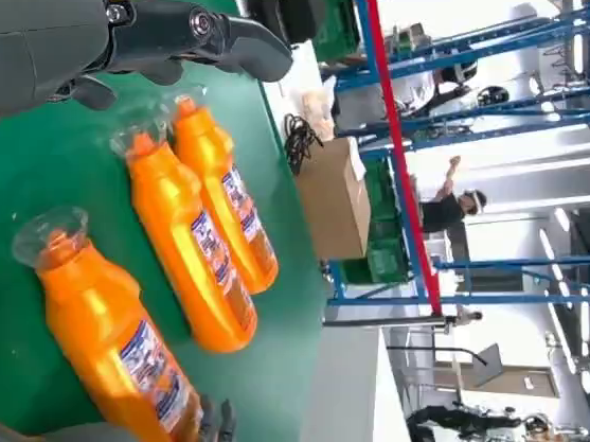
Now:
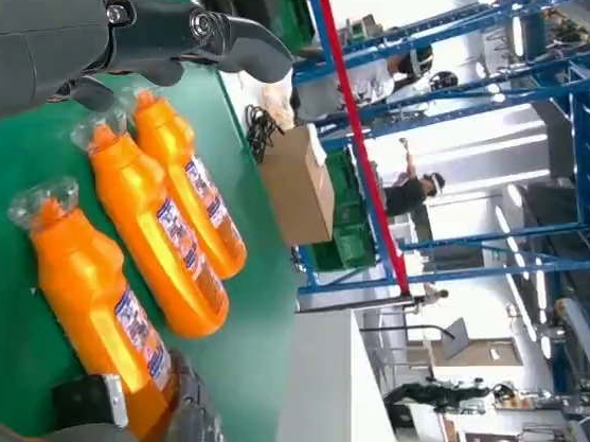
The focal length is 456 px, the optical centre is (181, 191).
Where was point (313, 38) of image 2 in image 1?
[357, 46]
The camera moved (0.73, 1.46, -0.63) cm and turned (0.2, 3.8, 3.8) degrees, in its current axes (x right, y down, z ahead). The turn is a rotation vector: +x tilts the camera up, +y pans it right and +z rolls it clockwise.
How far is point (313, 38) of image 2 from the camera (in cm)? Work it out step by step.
Same point in image 1: (357, 46)
Lens distortion: small
Without the rotation = (357, 46) rotated by (-0.2, -3.8, -3.8) degrees = (313, 41)
Parallax in y = 41 - 38 = 3 px, too small to triangulate
Depth ≈ 232.5 cm
